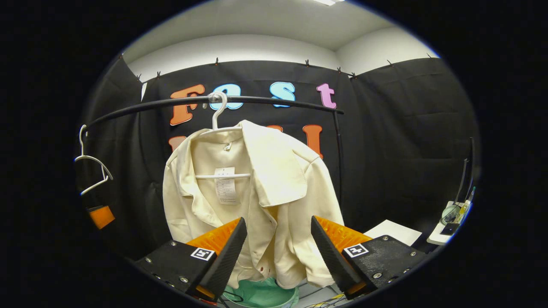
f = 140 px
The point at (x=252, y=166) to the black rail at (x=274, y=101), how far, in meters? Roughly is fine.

0.22

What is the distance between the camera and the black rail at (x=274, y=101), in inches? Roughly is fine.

13

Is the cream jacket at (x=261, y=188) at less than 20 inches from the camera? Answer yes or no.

yes

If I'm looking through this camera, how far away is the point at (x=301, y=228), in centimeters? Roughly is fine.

22

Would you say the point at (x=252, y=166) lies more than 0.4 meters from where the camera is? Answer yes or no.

no

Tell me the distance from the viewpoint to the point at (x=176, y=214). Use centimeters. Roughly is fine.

27

